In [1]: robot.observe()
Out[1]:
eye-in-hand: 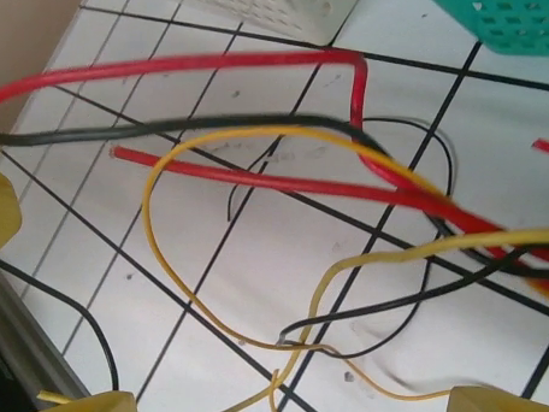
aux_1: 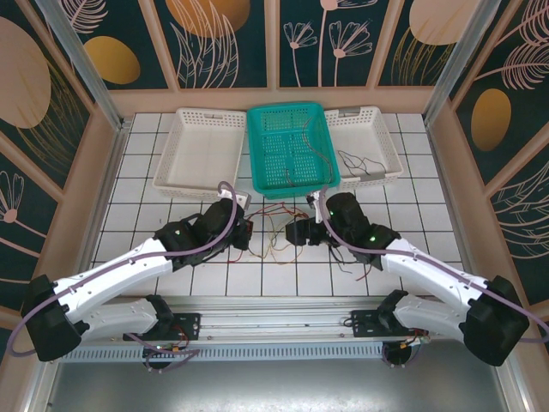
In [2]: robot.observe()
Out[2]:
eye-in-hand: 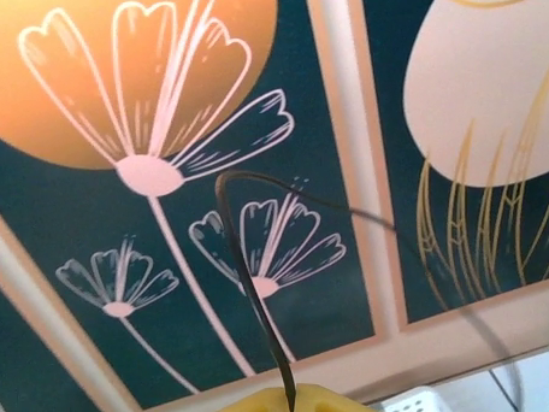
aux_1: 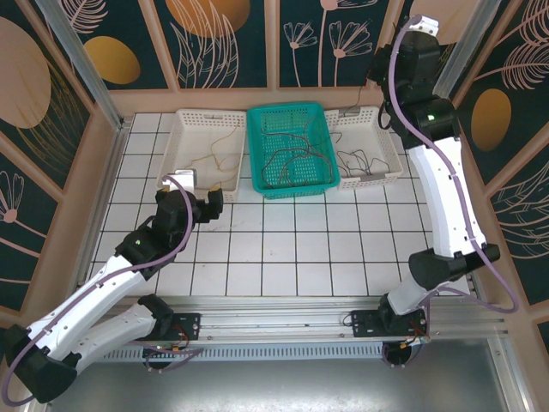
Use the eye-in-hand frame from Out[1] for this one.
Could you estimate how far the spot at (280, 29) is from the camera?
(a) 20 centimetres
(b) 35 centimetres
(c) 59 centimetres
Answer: b
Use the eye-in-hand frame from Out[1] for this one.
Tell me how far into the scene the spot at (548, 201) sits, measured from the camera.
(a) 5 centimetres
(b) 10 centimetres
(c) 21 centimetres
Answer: c
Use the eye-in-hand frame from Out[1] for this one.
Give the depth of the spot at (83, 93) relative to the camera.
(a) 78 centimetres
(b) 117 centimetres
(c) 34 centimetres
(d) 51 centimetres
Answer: d
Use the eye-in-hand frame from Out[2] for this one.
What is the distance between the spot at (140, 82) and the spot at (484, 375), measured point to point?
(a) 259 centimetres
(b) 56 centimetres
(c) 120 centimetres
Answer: b
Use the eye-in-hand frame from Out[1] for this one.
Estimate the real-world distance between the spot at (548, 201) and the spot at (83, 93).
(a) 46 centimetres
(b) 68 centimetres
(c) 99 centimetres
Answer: a
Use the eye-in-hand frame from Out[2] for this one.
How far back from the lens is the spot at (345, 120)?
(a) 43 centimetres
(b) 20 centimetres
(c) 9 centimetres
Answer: a
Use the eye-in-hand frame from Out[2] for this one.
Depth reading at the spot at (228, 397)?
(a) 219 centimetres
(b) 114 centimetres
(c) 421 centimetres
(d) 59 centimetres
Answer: d
